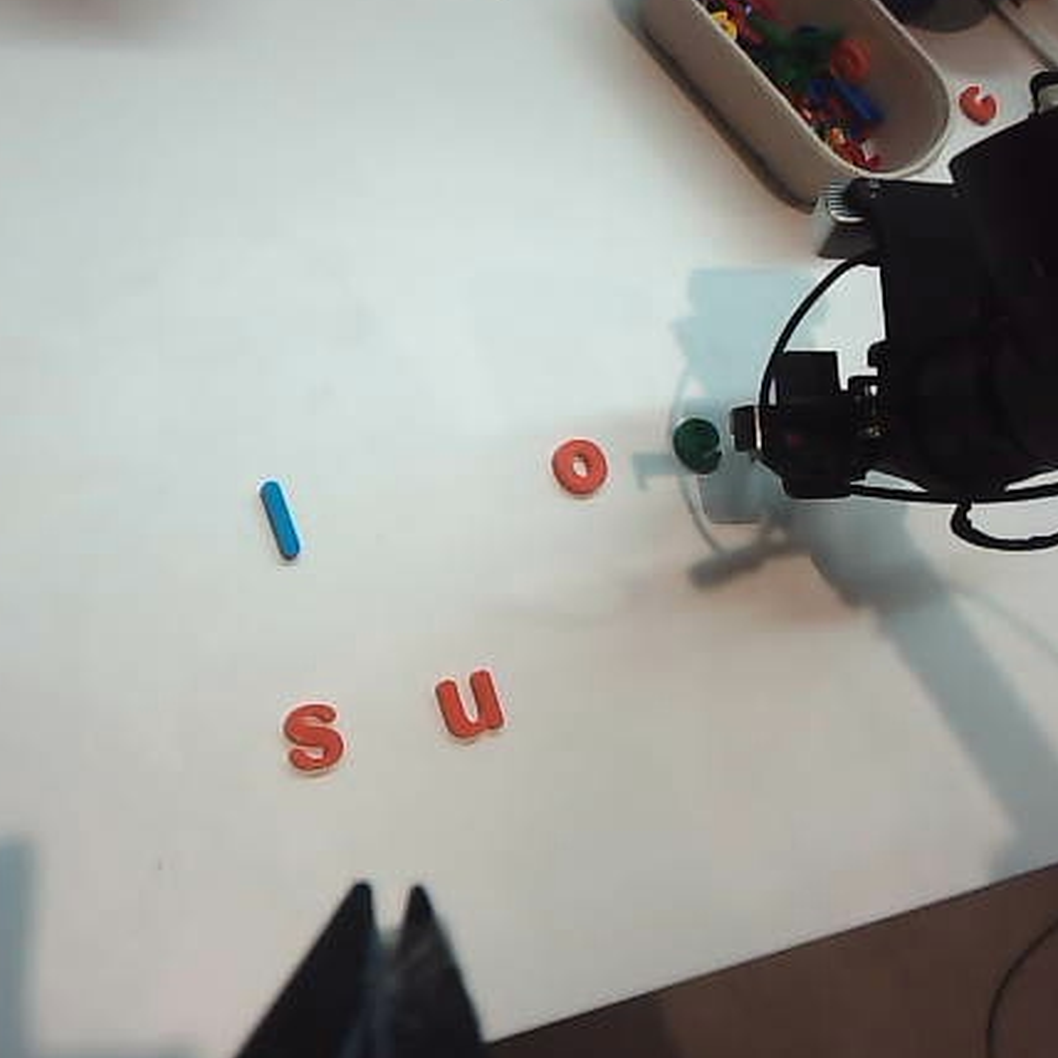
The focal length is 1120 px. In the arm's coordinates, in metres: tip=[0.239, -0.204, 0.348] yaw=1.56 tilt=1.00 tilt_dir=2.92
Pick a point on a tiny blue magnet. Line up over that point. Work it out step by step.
Tiny blue magnet: at (273, 500)
Spot straight below the gripper: (146, 1007)
Offset right in the picture ≈ 0.017 m
Offset up in the picture ≈ 0.178 m
Picture right, in the arm's axes = (cos(yaw), sin(yaw)) = (cos(1.56), sin(1.56)) = (0.011, 1.000)
Picture up, in the arm's axes = (-sin(yaw), cos(yaw)) = (-1.000, 0.011)
Move = offset right × picture right + offset up × picture up = 0.017 × (0.011, 1.000) + 0.178 × (-1.000, 0.011) = (-0.178, 0.019) m
Target = tip + move = (0.239, -0.204) + (-0.178, 0.019) = (0.061, -0.185) m
Length of the move = √((-0.178)² + 0.019²) = 0.179 m
Lined up to begin with (within 0.02 m)? 0.179 ≥ 0.02, so no
